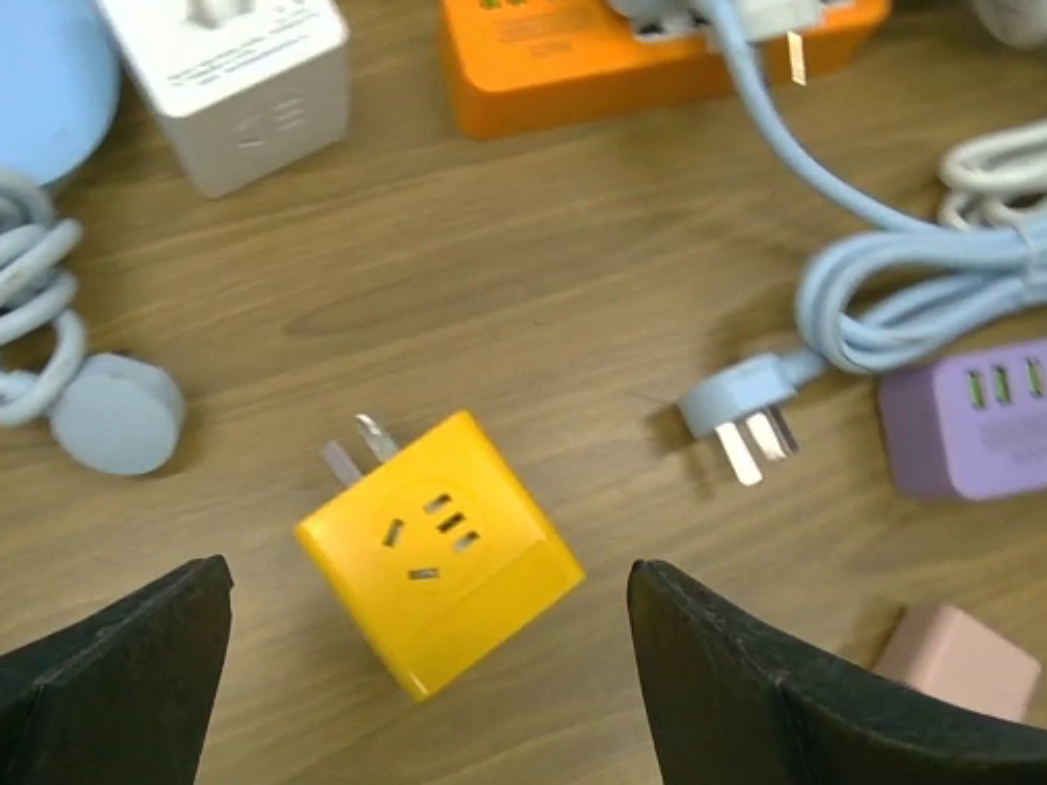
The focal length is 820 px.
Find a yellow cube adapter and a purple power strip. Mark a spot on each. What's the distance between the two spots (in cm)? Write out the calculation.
Yellow cube adapter: at (439, 547), depth ~ 21.8 cm
Purple power strip: at (1016, 410), depth ~ 26.7 cm
Difference across the image ~ 19.5 cm
Depth difference = 26.7 - 21.8 = 4.9 cm
Straight-line distance = sqrt(difference across the image**2 + depth difference**2) = sqrt(19.5**2 + 4.9**2) = 20.1 cm
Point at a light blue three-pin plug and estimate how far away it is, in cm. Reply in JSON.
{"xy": [736, 420], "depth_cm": 27.1}
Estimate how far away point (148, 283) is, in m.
0.281
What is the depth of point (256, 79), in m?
0.233
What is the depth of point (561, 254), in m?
0.296
